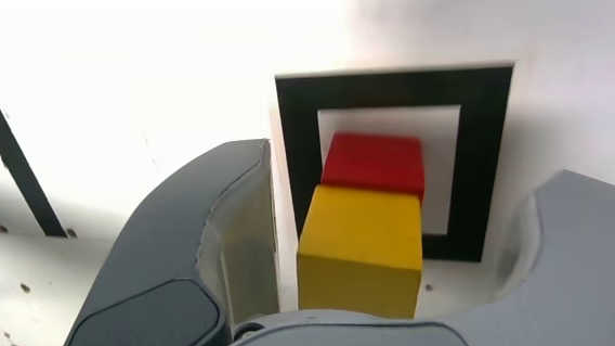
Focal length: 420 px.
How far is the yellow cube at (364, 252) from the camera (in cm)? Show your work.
Real size ≈ 3.9 cm
Edge pixels: (299, 246), (421, 258)
Apparent size = √((421 − 299)² + (258 − 246)²) = 123 px
Distance = focal length × real size / apparent size = 420 × 3.9 / 123 = 13.3 cm
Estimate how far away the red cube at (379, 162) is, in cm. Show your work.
Real size ≈ 3.9 cm
Edge pixels: (328, 154), (423, 170)
Apparent size = √((423 − 328)² + (170 − 154)²) = 96 px
Distance = focal length × real size / apparent size = 420 × 3.9 / 96 = 17.1 cm
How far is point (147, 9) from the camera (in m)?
0.190
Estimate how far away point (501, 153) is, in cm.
18.4
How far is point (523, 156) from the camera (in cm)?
18.3
